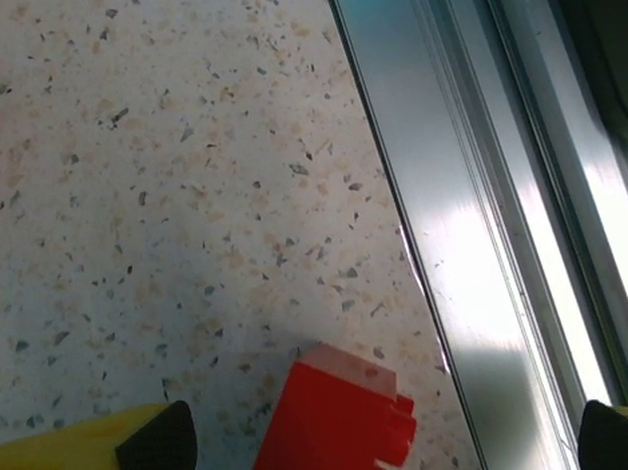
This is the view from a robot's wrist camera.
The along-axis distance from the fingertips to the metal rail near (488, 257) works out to 4.3 centimetres.
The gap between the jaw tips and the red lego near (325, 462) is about 1.2 centimetres.
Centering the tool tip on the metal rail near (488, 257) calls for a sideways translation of 2.4 centimetres right.
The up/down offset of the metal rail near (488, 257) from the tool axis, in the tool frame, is 1.3 centimetres up.
